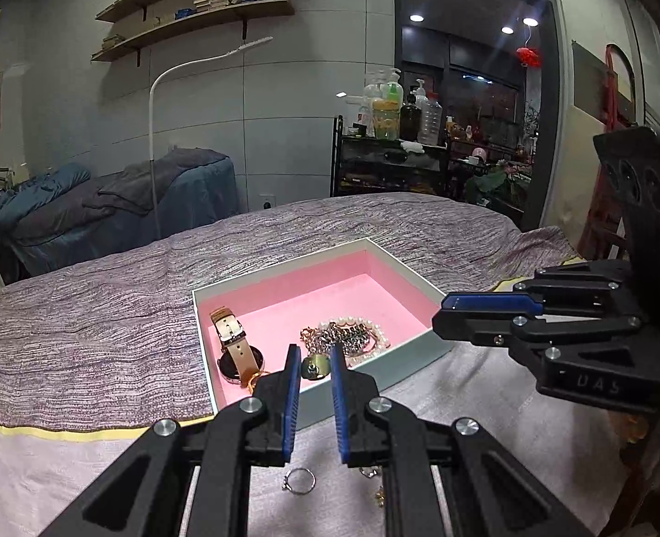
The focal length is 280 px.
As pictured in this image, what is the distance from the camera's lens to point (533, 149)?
10.770ft

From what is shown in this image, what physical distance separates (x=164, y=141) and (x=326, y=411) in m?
1.682

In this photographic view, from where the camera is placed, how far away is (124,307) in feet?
0.983

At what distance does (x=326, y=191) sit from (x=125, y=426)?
4.599 ft

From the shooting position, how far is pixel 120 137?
1.270m

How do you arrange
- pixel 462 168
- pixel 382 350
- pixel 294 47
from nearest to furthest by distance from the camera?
pixel 382 350 < pixel 294 47 < pixel 462 168

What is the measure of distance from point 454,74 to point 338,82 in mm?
3569

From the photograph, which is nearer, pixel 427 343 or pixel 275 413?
pixel 275 413

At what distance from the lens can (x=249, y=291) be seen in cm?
28.3

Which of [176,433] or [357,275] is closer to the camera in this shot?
[176,433]

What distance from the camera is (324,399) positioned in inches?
6.91

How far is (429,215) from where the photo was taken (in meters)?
0.517

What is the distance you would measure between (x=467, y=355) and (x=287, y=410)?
0.656 feet

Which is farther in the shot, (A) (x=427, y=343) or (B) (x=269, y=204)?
(B) (x=269, y=204)

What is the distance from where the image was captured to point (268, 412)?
78mm

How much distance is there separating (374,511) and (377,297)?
0.220 meters

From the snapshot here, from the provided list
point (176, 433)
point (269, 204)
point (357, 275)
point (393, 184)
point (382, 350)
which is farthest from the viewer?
point (269, 204)

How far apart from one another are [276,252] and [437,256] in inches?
9.73

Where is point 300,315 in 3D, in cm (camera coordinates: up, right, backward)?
(-4.9, -3.0, -29.0)

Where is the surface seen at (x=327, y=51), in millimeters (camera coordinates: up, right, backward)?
(1046, 0, -1071)

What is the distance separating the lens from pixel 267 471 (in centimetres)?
15.2

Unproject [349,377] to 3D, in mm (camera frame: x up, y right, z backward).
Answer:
(-39, 7, -97)

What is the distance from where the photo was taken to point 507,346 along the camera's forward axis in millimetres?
111
